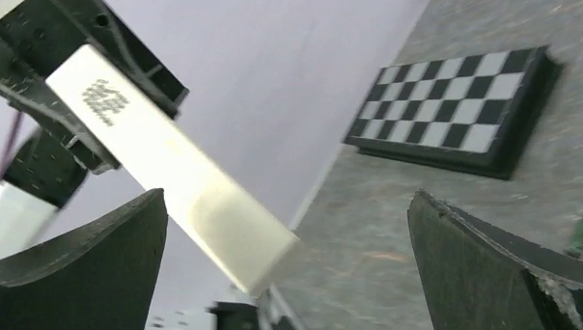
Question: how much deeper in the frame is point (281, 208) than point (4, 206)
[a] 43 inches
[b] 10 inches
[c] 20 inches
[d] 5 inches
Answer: c

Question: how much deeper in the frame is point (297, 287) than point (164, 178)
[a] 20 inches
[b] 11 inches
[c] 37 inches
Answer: a

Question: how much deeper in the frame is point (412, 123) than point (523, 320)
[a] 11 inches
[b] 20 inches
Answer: b

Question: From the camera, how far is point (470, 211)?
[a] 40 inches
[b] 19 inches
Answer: b

